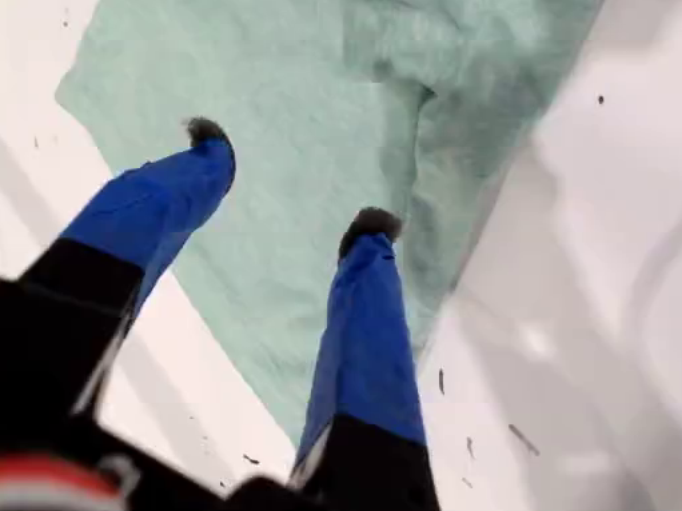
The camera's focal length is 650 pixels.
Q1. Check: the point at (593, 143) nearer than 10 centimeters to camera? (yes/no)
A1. No

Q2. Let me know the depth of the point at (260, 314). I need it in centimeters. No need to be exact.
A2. 34 centimeters

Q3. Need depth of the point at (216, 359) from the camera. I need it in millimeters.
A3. 370 millimeters

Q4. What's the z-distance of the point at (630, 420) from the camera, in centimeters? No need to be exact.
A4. 24 centimeters

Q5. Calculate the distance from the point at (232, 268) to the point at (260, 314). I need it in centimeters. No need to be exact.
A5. 3 centimeters

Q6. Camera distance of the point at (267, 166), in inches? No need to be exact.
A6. 12 inches

